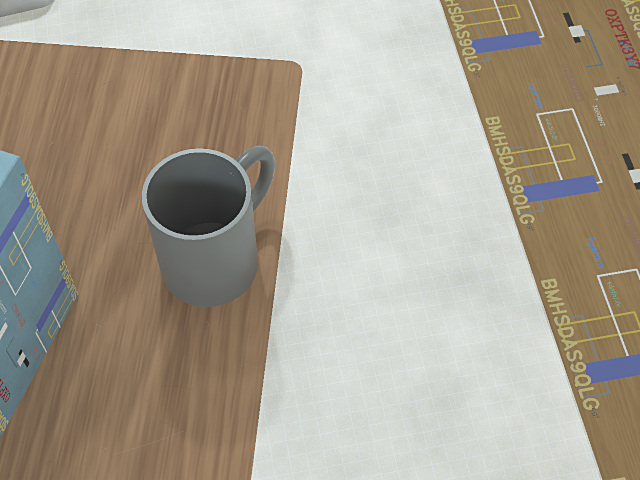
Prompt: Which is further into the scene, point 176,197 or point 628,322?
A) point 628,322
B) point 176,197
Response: A

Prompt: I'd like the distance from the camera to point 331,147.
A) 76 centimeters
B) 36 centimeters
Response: A

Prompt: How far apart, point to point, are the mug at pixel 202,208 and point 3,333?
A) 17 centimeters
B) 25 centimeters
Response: A

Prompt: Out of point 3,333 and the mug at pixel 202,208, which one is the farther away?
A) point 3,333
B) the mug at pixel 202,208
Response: B

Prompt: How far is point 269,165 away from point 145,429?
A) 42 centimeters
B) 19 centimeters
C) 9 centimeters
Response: B

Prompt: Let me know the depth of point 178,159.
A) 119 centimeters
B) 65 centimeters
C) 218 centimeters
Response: B

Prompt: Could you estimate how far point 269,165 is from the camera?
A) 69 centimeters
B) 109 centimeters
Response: A

